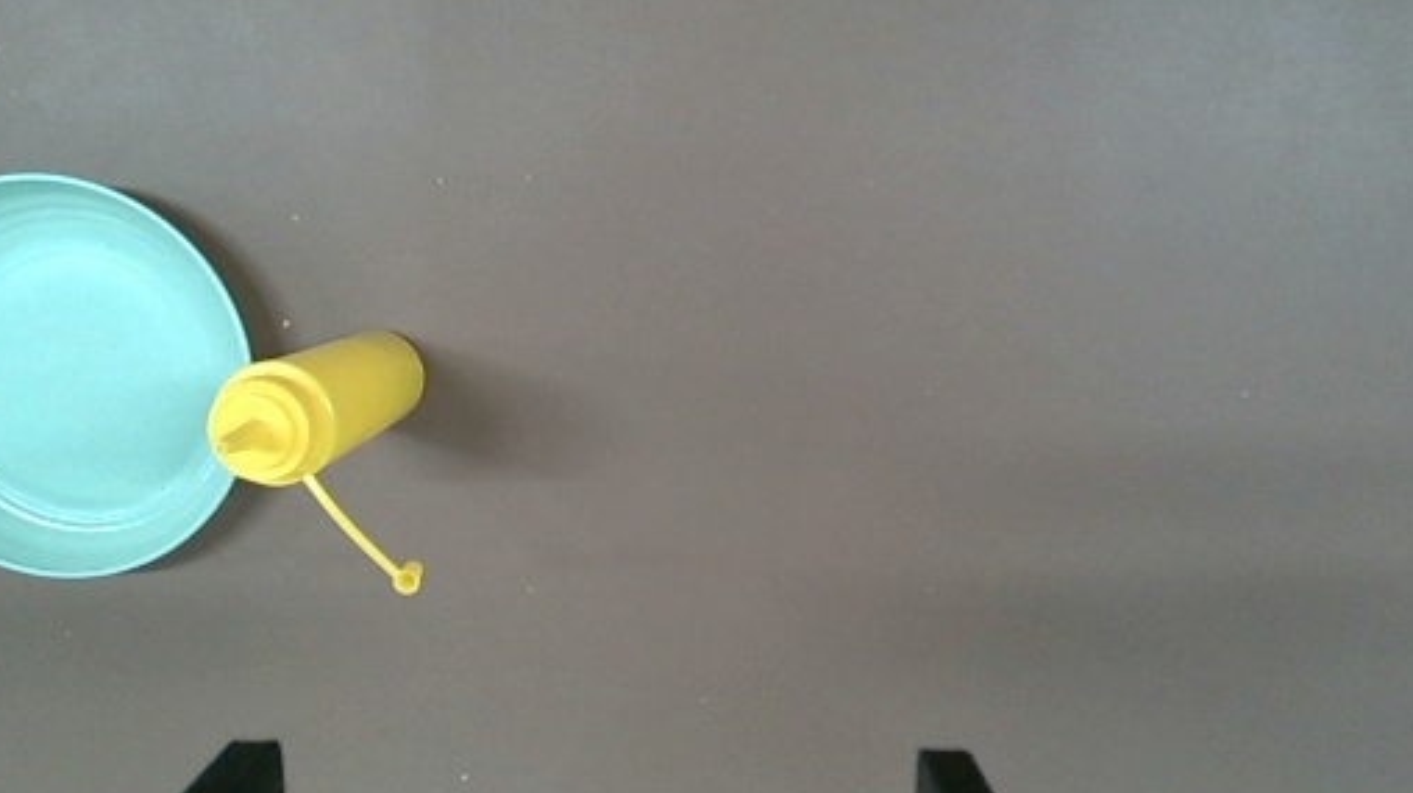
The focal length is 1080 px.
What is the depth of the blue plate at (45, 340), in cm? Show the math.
Physical size ≈ 19.7 cm
Opposite edges: (18, 569), (72, 178)
Apparent size = √((72 − 18)² + (569 − 178)²) = 395 px
Distance = focal length × physical size / apparent size = 1080 × 19.7 / 395 = 53.9 cm
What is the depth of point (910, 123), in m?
0.513
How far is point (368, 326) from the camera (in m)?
0.534
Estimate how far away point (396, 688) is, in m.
0.564
